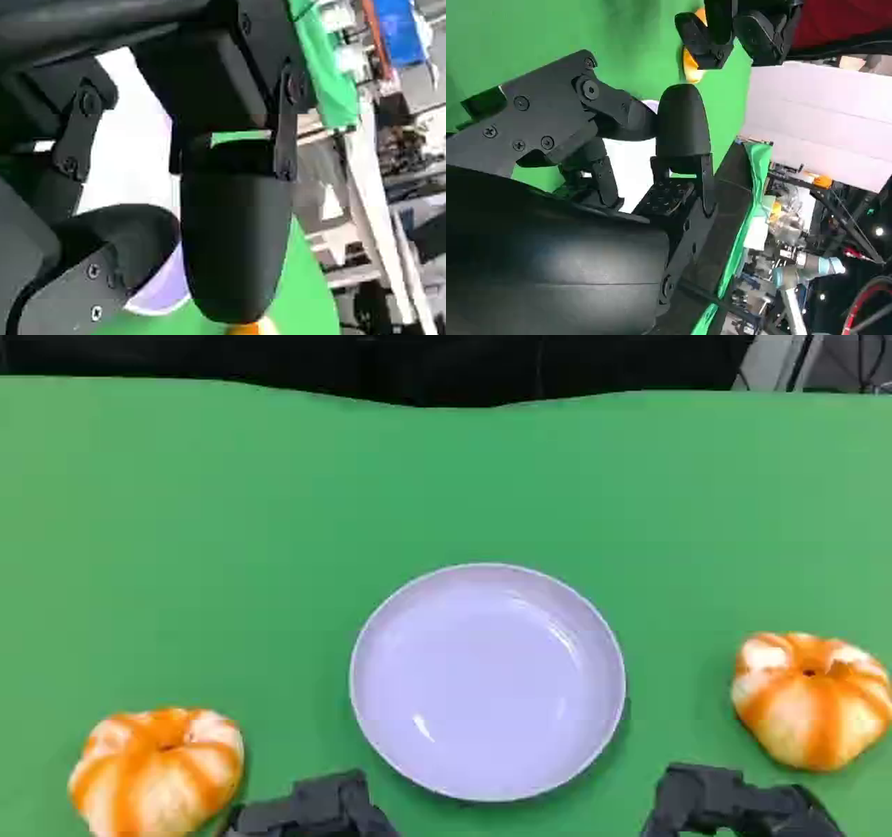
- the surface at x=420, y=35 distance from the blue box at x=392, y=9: 8.5 cm.
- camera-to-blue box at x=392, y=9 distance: 116.8 cm.
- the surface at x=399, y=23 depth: 117.4 cm.
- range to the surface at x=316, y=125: 118.3 cm.
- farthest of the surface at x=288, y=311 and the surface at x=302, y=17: The surface at x=302, y=17.
